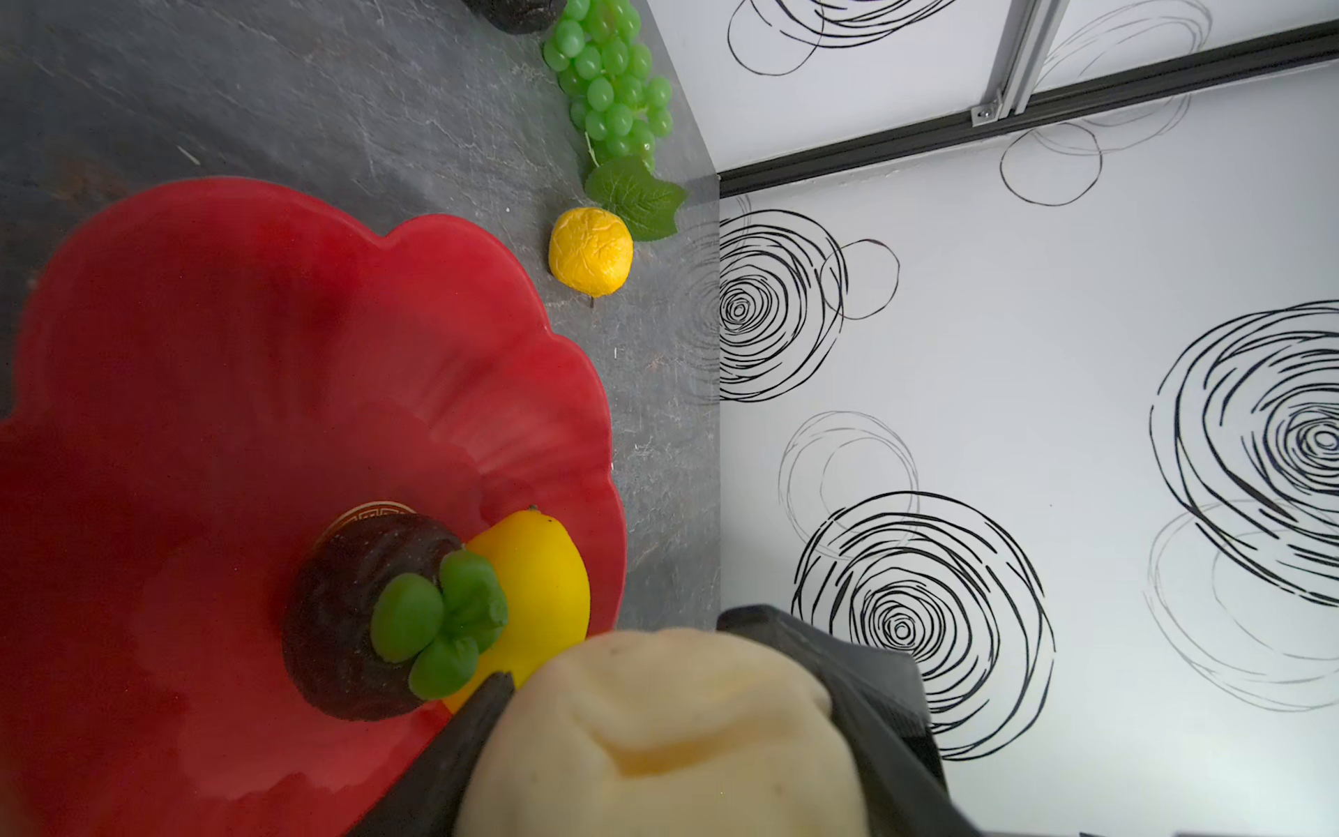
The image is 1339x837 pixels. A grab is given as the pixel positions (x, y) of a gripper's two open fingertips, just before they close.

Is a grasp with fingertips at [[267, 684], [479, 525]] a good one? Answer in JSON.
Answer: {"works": true}

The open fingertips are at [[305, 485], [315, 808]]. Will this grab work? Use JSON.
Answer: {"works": false, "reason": "slips"}

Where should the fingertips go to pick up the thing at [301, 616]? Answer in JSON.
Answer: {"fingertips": [[411, 477], [418, 759]]}

